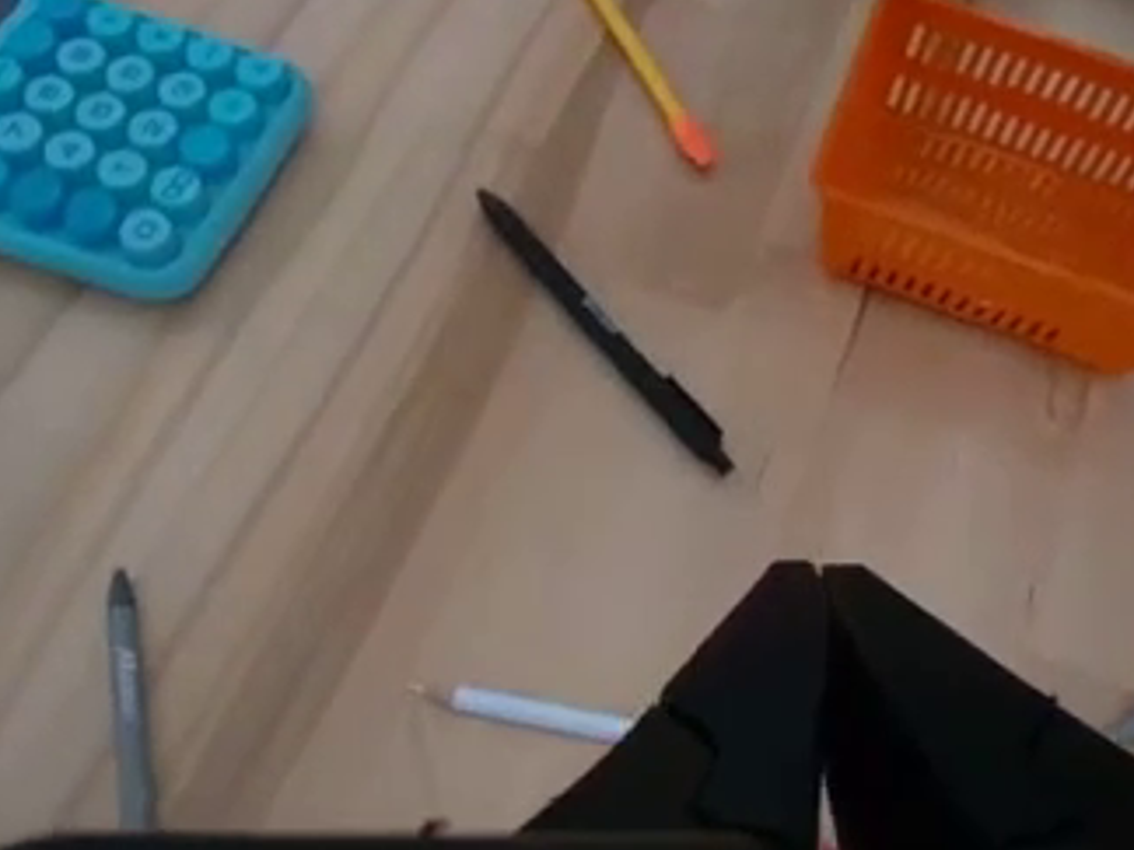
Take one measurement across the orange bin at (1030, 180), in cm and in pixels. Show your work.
Physical size ≈ 11.7 cm
Edges: (993, 326), (1092, 50)
Size in the image = √((1092 - 993)² + (326 - 50)²) = 293 px
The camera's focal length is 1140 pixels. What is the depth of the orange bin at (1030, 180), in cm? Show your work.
Distance = focal length · physical size / size in the image = 1140 · 11.7 / 293 = 45.5 cm
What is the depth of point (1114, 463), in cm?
41.9
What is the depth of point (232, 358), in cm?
38.5
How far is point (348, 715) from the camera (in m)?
0.338
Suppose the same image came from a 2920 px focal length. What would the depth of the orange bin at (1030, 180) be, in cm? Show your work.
Distance = focal length · physical size / size in the image = 2920 · 11.7 / 293 = 116.6 cm
